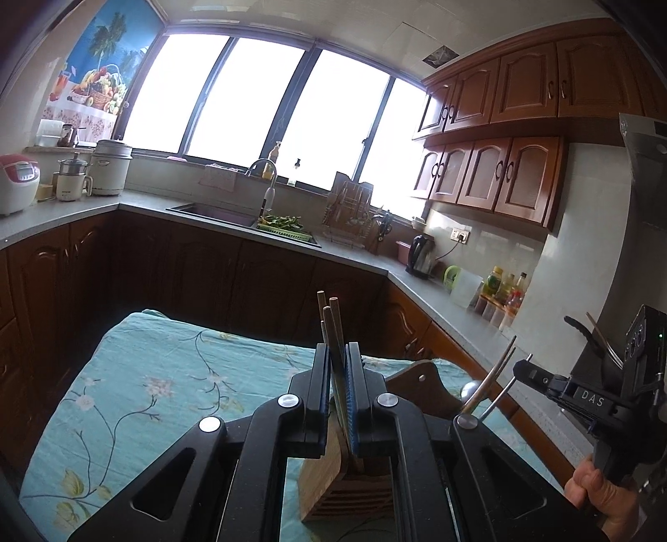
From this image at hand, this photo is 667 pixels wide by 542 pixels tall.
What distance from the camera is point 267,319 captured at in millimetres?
1319

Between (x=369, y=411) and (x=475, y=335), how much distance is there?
903mm

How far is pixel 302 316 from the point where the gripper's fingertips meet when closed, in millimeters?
1236

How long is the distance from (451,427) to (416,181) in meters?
2.127

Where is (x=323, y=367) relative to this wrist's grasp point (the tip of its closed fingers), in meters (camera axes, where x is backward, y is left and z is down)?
(0.030, 0.004, -0.002)

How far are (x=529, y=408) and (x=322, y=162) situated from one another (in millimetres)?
1872

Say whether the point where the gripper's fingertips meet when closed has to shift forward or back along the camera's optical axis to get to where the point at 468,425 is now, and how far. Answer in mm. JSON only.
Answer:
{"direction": "back", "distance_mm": 68}

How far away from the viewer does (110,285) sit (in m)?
1.066

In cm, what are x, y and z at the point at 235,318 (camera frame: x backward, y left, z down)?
(-128.3, 50.1, 17.6)

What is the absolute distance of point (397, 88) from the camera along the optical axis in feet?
5.519

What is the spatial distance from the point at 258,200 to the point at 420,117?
4.707 feet

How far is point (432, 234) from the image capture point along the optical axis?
1.905 metres

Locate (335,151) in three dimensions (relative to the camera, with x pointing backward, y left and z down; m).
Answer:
(-1.786, -0.018, -0.978)

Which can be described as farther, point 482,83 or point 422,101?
point 422,101

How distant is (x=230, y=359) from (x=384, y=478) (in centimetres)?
31.6

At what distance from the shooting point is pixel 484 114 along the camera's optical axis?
3.408 feet

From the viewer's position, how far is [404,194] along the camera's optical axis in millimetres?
2010

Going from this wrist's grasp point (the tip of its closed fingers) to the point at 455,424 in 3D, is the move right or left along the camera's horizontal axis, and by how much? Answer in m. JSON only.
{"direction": "right", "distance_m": 0.036}

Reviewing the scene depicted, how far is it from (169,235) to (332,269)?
828 millimetres

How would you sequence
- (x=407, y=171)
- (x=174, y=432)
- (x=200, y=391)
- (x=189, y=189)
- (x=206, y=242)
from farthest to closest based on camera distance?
(x=407, y=171) → (x=189, y=189) → (x=206, y=242) → (x=200, y=391) → (x=174, y=432)

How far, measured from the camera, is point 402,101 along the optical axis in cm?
173.8

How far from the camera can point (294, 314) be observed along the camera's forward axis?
1337 millimetres

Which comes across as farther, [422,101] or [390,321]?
[422,101]

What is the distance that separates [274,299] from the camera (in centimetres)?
128.8

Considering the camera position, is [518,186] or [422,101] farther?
[422,101]

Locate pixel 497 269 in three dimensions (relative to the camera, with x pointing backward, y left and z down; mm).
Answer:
(-1313, -949, -80)

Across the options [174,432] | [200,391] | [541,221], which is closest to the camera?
[174,432]
